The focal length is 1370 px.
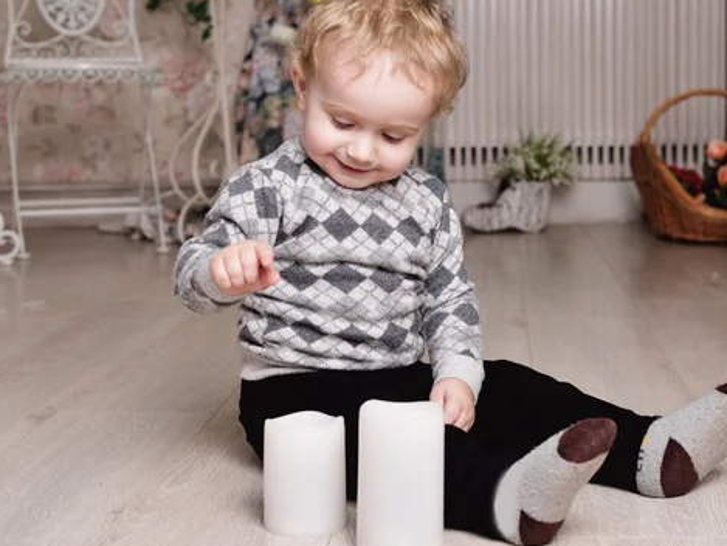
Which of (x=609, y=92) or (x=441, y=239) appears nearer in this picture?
(x=441, y=239)

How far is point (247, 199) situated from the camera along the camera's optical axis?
59.0 inches

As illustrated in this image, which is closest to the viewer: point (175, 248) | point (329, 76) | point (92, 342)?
point (329, 76)

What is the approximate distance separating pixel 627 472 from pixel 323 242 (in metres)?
0.41

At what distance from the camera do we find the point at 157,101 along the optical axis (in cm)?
454

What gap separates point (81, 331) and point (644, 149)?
6.93 ft

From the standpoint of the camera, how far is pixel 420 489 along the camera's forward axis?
1.25 meters

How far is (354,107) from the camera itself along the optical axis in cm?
140

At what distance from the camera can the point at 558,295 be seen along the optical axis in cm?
293

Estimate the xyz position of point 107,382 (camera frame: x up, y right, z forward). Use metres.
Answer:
(-0.17, -0.39, 2.08)

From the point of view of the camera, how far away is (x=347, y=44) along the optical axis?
140 centimetres

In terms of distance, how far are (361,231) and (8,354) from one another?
102cm

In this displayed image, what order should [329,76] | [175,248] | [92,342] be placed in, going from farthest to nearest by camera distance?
1. [175,248]
2. [92,342]
3. [329,76]

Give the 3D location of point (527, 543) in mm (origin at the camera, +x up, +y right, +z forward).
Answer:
(-252, 153, 1275)

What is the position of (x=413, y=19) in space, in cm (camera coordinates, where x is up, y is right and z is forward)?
(26, 5, 143)

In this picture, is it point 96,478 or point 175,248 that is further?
point 175,248

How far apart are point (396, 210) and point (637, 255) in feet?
7.25

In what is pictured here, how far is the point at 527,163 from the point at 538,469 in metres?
3.20

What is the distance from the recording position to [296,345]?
1.52 meters

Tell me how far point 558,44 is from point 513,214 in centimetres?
62

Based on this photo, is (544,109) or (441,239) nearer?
(441,239)

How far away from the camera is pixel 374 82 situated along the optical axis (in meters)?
1.40

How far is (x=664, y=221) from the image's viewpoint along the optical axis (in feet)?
13.1
